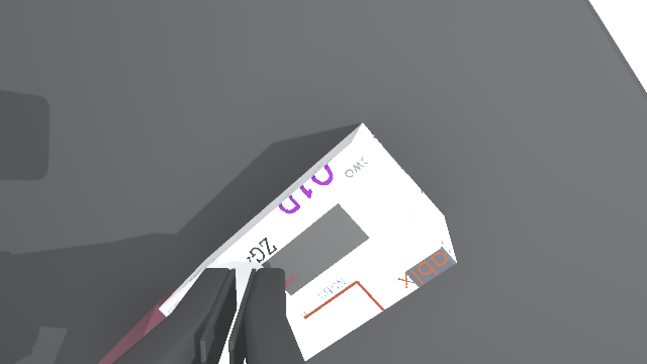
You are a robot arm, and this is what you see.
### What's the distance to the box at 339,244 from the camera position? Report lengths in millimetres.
116 millimetres

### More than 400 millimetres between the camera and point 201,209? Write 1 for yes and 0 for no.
0

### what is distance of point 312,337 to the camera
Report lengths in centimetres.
12.8 centimetres

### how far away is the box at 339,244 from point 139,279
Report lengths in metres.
0.114 metres

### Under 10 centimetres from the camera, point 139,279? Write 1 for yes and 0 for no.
0

